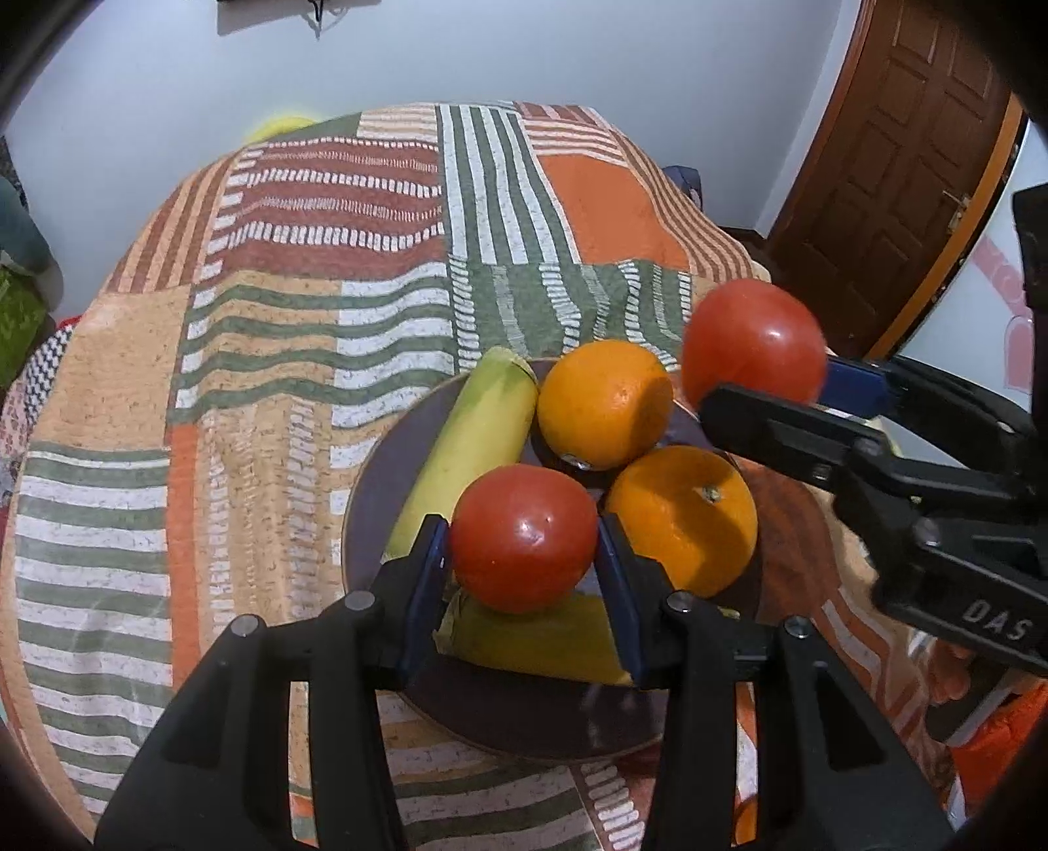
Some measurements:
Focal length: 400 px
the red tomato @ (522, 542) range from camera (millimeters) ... 98
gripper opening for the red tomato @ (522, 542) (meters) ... 0.04
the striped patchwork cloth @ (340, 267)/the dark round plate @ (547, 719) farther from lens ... striped patchwork cloth
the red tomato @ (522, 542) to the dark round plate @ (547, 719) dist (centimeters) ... 9
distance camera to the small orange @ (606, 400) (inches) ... 6
